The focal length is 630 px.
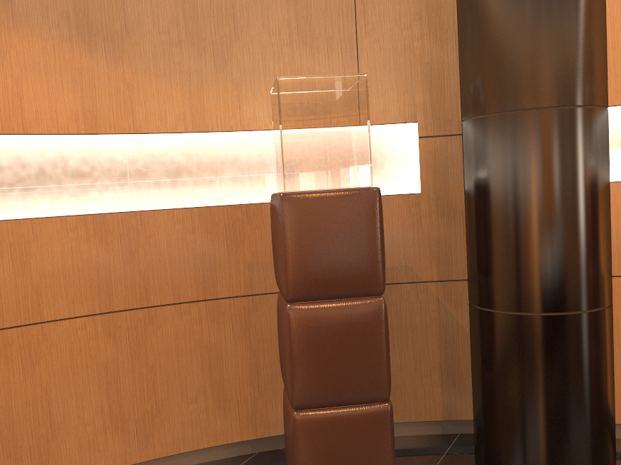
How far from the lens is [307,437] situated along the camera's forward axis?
279 cm

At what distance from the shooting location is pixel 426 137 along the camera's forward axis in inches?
142

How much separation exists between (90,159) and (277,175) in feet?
3.16

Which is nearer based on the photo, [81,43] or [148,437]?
[81,43]

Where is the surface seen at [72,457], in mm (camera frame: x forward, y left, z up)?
(3153, 1206, -1143)

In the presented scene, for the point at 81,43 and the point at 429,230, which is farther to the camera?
the point at 429,230

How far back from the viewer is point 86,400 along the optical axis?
318 centimetres

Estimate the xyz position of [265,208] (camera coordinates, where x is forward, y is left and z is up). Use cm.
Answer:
(353, 25, 13)

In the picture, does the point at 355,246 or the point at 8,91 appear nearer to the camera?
the point at 355,246

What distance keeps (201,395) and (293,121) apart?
1.65 m

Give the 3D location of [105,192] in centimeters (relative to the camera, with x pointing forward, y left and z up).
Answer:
(322, 105, 21)

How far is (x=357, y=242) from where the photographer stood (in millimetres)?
2767

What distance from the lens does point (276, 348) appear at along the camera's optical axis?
3.59 metres

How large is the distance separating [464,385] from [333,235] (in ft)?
4.97

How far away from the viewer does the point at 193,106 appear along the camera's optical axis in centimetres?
339

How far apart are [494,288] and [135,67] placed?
82.5 inches

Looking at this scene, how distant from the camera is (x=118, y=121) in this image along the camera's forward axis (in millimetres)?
3233

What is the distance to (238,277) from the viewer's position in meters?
3.51

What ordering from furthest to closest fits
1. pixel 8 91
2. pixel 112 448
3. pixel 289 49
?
pixel 289 49, pixel 112 448, pixel 8 91

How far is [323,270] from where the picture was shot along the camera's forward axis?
276 centimetres

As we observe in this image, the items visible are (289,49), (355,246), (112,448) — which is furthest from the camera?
(289,49)

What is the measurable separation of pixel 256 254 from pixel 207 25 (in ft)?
4.16

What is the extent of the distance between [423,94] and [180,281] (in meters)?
1.72
